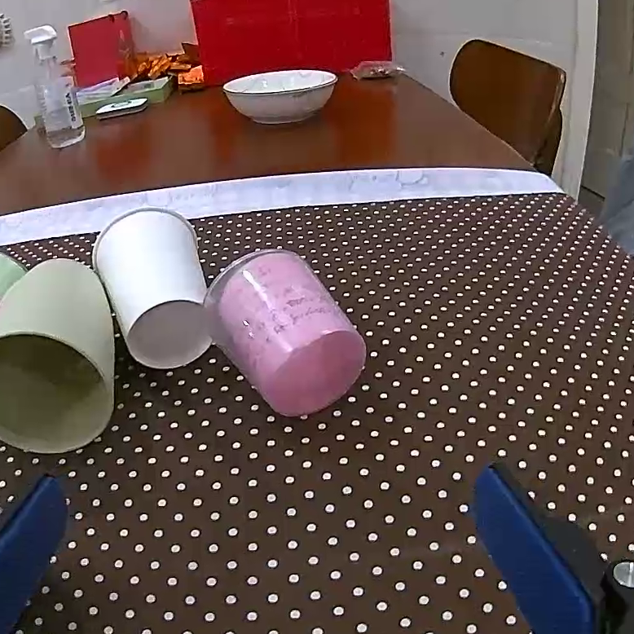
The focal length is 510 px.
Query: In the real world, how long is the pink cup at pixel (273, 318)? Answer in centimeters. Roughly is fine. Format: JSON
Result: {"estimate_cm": 9}
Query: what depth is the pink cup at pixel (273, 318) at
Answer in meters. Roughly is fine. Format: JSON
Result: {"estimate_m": 0.24}
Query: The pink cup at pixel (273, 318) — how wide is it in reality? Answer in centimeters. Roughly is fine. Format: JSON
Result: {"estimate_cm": 6}
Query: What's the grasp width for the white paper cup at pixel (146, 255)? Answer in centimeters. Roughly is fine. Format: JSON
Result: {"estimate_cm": 6}
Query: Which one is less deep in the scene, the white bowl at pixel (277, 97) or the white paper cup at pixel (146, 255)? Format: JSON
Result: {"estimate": "white paper cup"}
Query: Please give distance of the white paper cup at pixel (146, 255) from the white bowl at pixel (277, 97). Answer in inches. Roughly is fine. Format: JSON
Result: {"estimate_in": 18}
